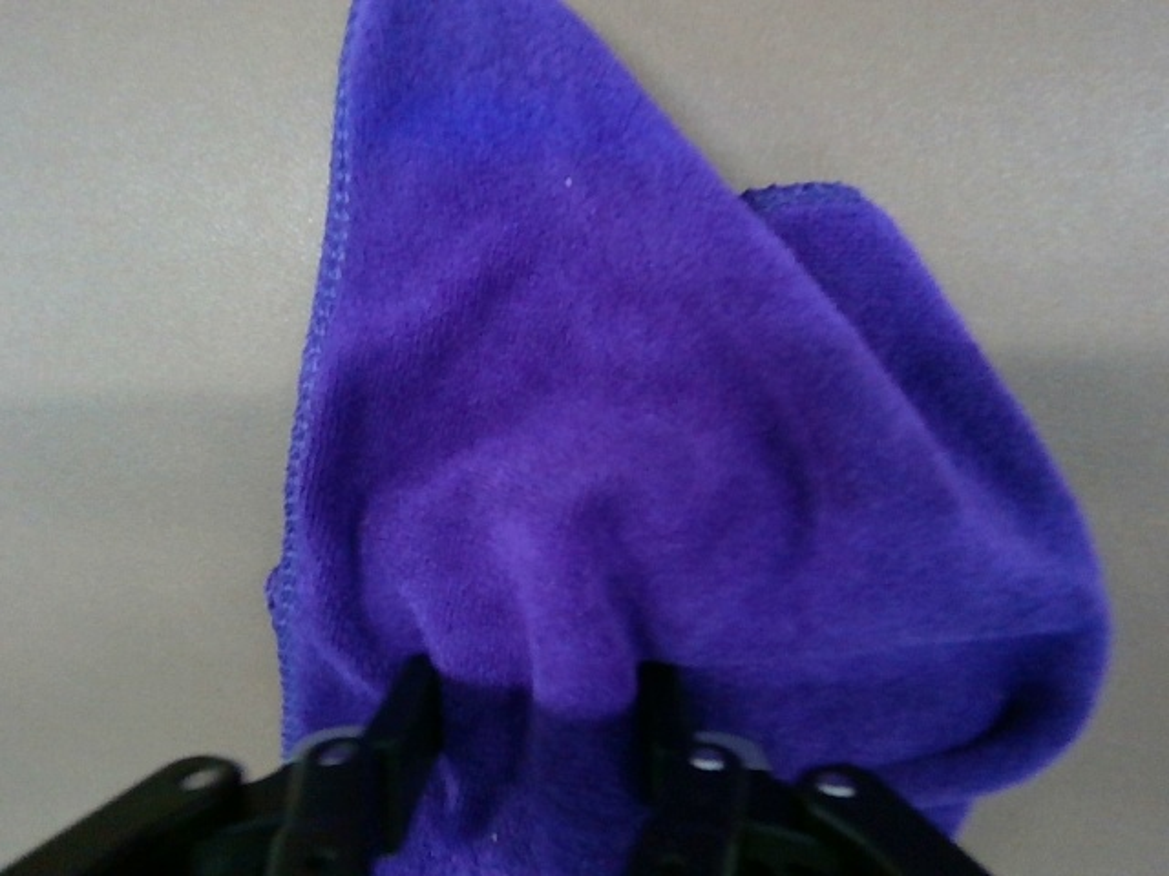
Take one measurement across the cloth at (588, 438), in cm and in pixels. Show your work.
Actual span ≈ 14.3 cm
Edge pixels: (293, 438), (1036, 438)
Span in the image = 1036 − 293 = 743 px
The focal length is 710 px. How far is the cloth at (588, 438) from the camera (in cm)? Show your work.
Distance = focal length × actual span ÷ span in the image = 710 × 14.3 ÷ 743 = 13.7 cm
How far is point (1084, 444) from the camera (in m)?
0.139
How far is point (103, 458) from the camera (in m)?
0.167
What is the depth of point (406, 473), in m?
0.141
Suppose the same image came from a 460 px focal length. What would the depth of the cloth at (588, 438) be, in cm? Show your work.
Distance = focal length × actual span ÷ span in the image = 460 × 14.3 ÷ 743 = 8.9 cm
